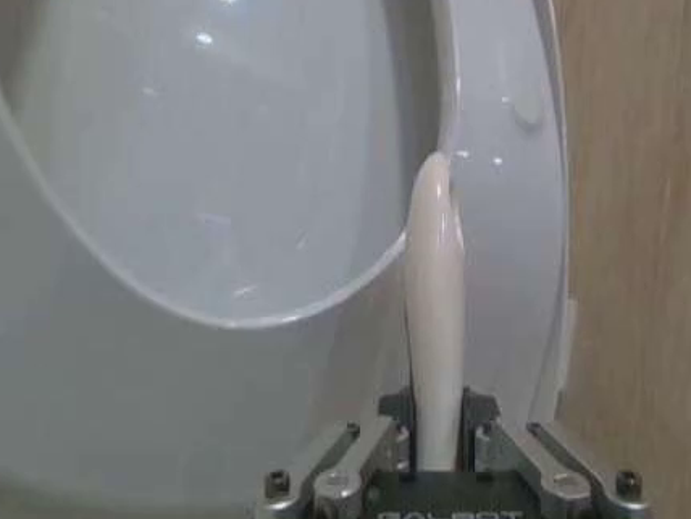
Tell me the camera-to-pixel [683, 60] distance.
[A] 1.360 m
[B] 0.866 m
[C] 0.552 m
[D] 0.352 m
[C] 0.552 m
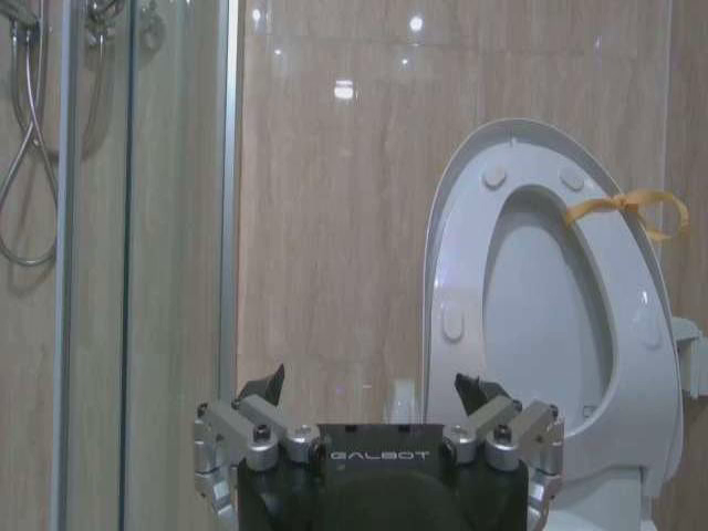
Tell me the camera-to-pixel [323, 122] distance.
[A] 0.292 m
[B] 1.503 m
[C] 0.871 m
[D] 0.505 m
[C] 0.871 m
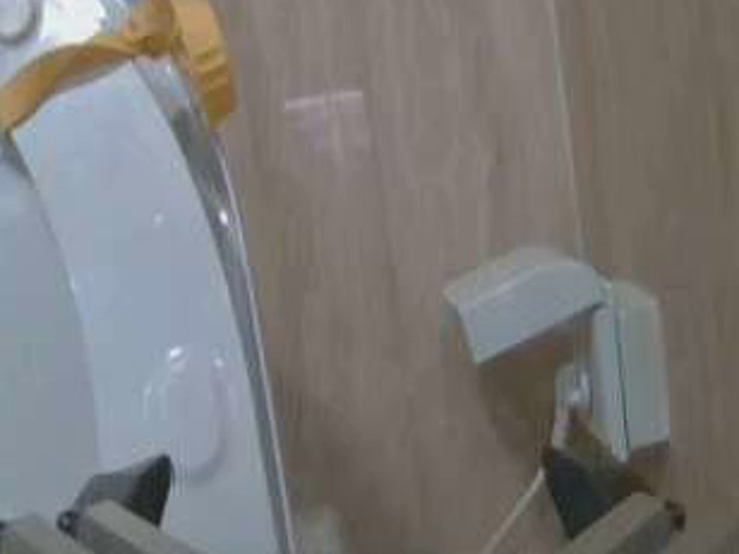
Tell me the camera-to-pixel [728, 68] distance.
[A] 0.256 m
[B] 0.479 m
[B] 0.479 m
